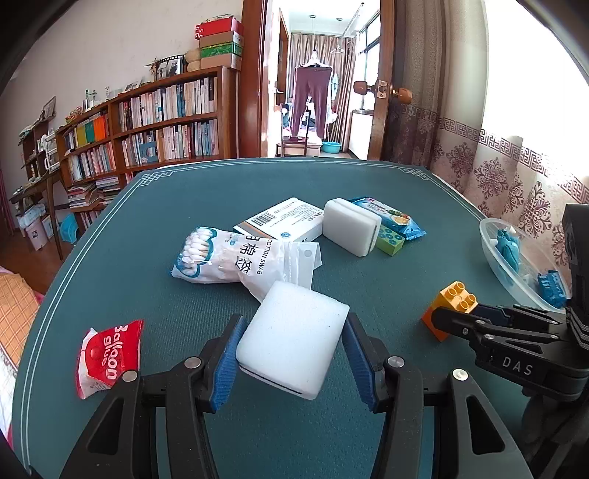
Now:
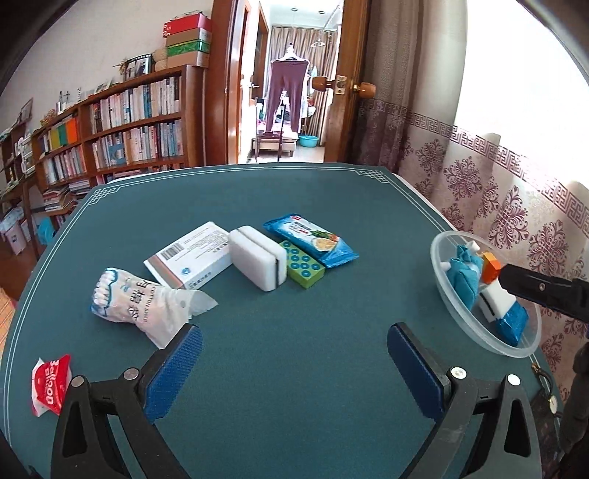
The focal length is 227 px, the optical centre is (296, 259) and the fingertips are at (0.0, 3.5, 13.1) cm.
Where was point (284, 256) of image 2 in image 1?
[380, 223]
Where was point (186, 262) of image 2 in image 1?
[283, 228]
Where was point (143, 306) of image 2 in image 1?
[259, 258]
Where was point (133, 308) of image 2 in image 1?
[244, 260]
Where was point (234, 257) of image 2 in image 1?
[326, 226]
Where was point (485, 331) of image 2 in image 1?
[532, 291]
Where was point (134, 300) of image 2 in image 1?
[246, 253]
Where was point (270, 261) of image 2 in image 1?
[372, 225]
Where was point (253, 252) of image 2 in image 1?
[355, 217]
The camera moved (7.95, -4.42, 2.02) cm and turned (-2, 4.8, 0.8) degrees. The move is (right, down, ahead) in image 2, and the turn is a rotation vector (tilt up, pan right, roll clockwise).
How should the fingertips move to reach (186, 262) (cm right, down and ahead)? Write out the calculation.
In image 1: (283, 228)
Lens distortion: too large to triangulate
Depth ≈ 21.6 cm
Right of the camera ≈ -11.4 cm
Down from the camera ≈ 0.4 cm
Offset = (right, down, depth) - fingertips = (-11.4, 0.4, 21.6) - (0.0, 3.5, 13.1) = (-11.4, -3.1, 8.5) cm
If I closed now, would that point be between the fingertips? no
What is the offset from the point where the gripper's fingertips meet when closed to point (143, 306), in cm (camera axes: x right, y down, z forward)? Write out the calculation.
In image 1: (259, 258)
Lens distortion: too large to triangulate
Depth ≈ 15.0 cm
Right of the camera ≈ -12.3 cm
Down from the camera ≈ 3.8 cm
Offset = (right, down, depth) - fingertips = (-12.3, 3.8, 15.0) - (0.0, 3.5, 13.1) = (-12.3, 0.3, 1.9) cm
If I closed now, would that point be between the fingertips? no
